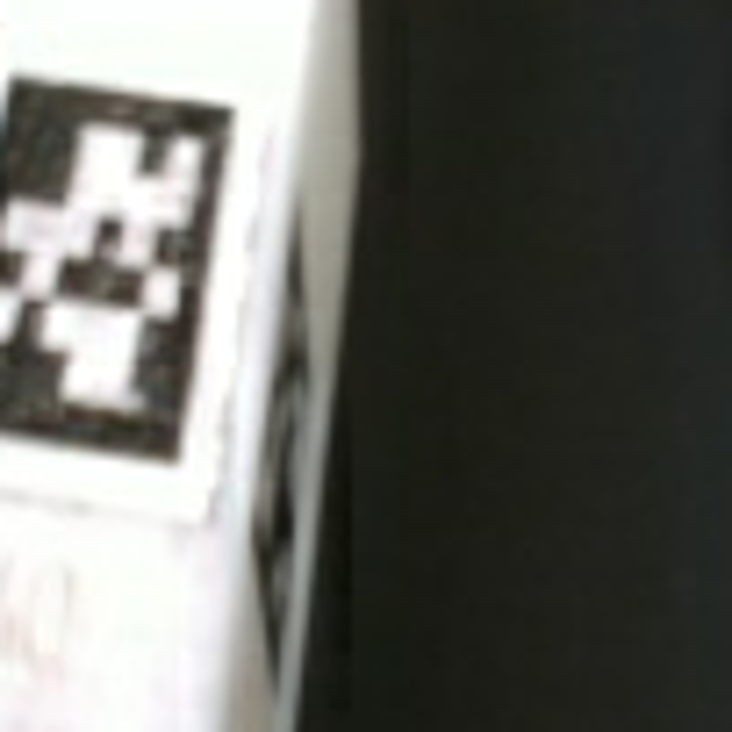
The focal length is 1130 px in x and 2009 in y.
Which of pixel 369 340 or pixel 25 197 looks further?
pixel 369 340

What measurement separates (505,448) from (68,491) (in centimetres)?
4.7

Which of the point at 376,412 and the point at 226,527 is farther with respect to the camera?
the point at 376,412

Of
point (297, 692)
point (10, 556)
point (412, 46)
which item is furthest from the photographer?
point (412, 46)

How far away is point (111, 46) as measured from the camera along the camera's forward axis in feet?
0.311

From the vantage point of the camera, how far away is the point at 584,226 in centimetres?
12.1

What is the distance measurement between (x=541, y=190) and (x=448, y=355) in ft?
0.052

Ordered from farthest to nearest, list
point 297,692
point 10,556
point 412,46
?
point 412,46
point 297,692
point 10,556

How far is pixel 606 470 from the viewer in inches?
4.39

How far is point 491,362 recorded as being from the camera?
0.381ft

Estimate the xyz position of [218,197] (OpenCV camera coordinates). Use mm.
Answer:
(-12, -8, 90)

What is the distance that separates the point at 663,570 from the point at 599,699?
0.033 feet

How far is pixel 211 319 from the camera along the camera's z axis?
0.282 ft

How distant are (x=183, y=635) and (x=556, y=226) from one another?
0.189 feet

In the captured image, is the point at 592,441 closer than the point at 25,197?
No

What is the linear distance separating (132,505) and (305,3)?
0.029 m

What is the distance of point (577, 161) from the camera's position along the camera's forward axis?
12.4cm

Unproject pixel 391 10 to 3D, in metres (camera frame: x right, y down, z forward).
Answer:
(0.003, -0.023, 0.132)

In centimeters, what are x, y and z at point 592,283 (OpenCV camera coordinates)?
(2.3, -0.5, 11.9)

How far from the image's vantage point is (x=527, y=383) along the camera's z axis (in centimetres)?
11.5

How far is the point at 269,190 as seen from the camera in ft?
0.295

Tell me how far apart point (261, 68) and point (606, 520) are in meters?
0.042

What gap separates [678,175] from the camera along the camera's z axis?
12.3cm
